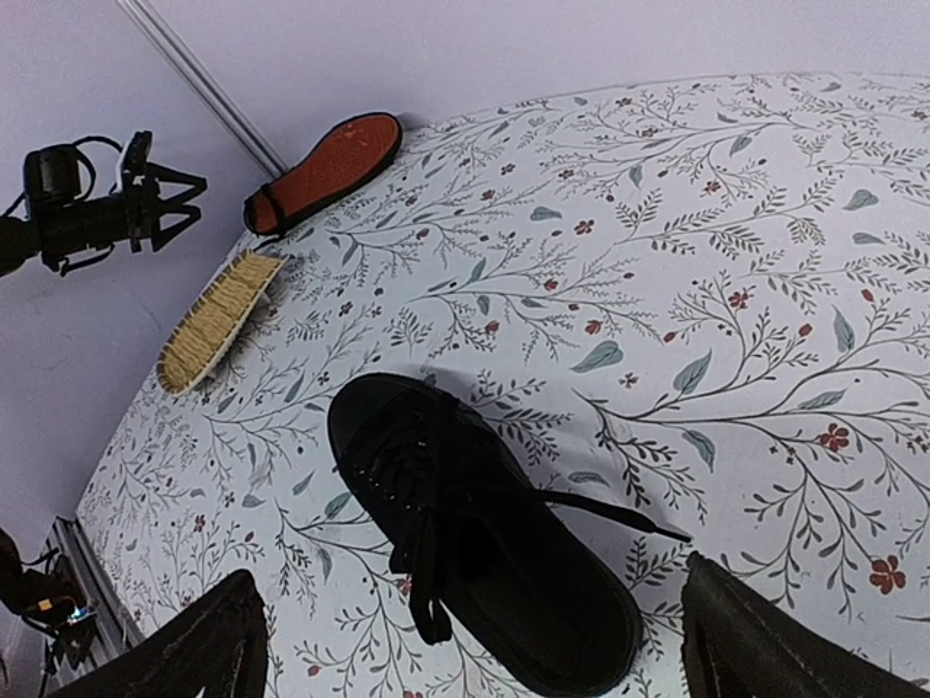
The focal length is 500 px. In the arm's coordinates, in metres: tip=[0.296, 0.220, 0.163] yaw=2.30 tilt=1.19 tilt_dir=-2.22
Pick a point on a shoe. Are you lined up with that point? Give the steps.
Shoe: pixel (486, 553)
Going straight down, the gripper lands at: (609, 640)
Error right in the image: about -0.048 m
Error up in the image: about 0.047 m
Image right, in the arm's axes = (cos(yaw), sin(yaw)) = (cos(2.30), sin(2.30)) = (-0.666, 0.746)
Image up, in the arm's axes = (-sin(yaw), cos(yaw)) = (-0.746, -0.666)
Move = error right * image right + error up * image up = -0.048 * (-0.666, 0.746) + 0.047 * (-0.746, -0.666) = (-0.003, -0.067) m
Goal = tip + move = (0.296, 0.220) + (-0.003, -0.067) = (0.293, 0.153) m
Length of the move = sqrt((-0.003)^2 + (-0.067)^2) = 0.067 m
Lined up (within 0.02 m)? 0.067 >= 0.02, so no
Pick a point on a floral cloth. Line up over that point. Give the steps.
Floral cloth: pixel (666, 279)
Going straight down, the gripper lands at: (609, 640)
Error right in the image: about 0.073 m
Error up in the image: about 0.211 m
Image right, in the arm's axes = (cos(yaw), sin(yaw)) = (cos(2.30), sin(2.30)) = (-0.666, 0.746)
Image up, in the arm's axes = (-sin(yaw), cos(yaw)) = (-0.746, -0.666)
Move = error right * image right + error up * image up = 0.073 * (-0.666, 0.746) + 0.211 * (-0.746, -0.666) = (-0.206, -0.086) m
Goal = tip + move = (0.296, 0.220) + (-0.206, -0.086) = (0.090, 0.134) m
Length of the move = sqrt((-0.206)^2 + (-0.086)^2) = 0.223 m
Lined up already (within 0.02 m)? 0.223 >= 0.02, so no
